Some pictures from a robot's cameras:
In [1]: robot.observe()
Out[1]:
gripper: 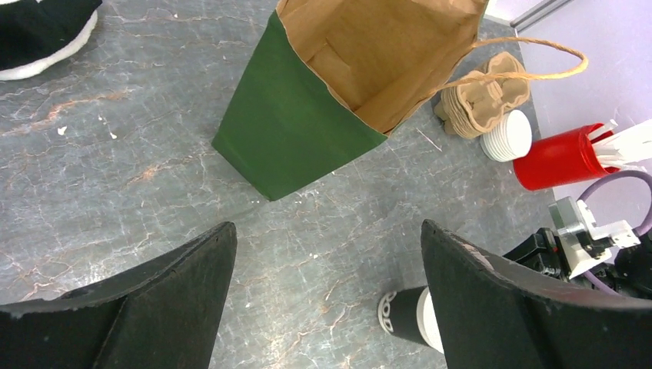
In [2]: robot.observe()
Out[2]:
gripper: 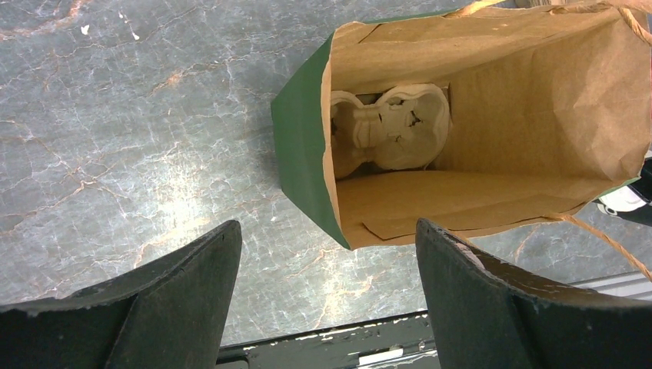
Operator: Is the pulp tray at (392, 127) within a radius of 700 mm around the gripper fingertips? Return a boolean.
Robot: True
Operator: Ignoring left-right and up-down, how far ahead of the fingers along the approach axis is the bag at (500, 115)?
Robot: Roughly 190 mm
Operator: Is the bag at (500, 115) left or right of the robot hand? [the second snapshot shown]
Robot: Right
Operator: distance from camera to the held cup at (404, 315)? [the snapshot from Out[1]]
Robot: Roughly 429 mm
